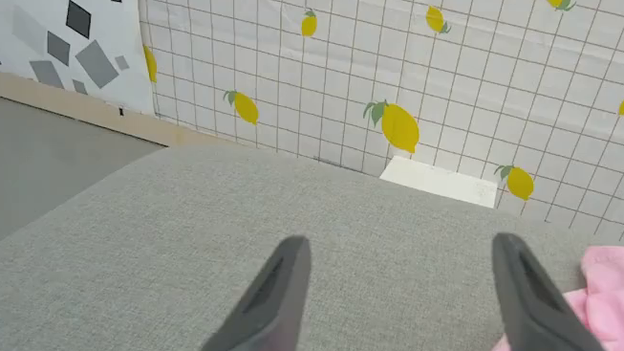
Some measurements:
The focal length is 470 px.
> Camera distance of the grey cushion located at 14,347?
25.1 centimeters
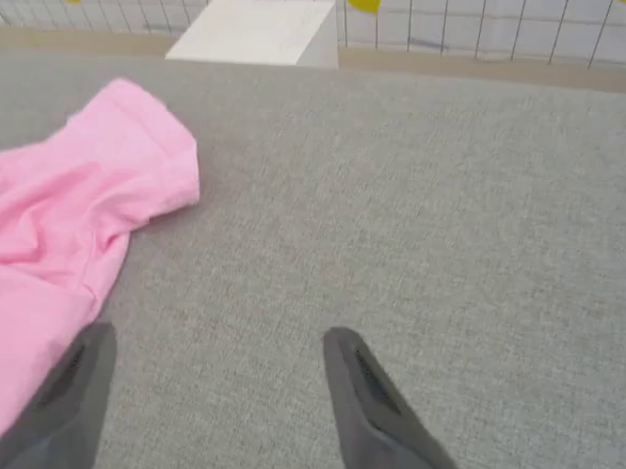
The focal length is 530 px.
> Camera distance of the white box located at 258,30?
82.7 centimeters
